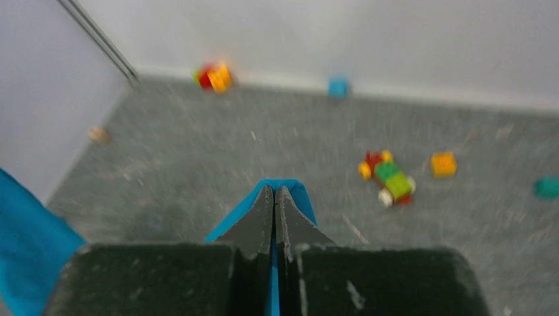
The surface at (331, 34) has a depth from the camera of 576 millimetres.
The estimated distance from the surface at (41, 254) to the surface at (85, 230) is 366 millimetres.
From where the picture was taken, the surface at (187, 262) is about 33 millimetres away.
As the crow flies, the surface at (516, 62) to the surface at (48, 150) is 1076 millimetres.
